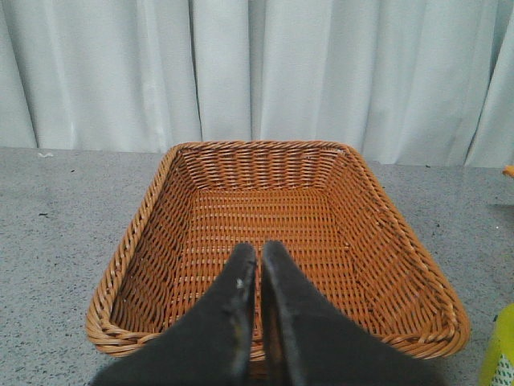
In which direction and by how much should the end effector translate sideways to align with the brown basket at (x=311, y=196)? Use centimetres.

right 7.4

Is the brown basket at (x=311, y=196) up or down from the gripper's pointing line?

down

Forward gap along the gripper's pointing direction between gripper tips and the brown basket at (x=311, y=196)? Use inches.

14.4

